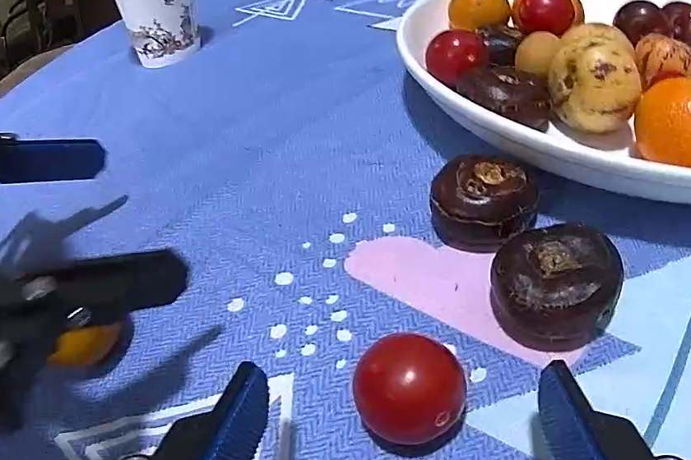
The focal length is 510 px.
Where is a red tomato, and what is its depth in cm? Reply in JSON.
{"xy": [409, 386], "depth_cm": 12.3}
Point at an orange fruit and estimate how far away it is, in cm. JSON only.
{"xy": [85, 344], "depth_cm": 14.7}
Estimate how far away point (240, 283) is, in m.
0.184
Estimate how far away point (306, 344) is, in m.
0.163
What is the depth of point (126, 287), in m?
0.122
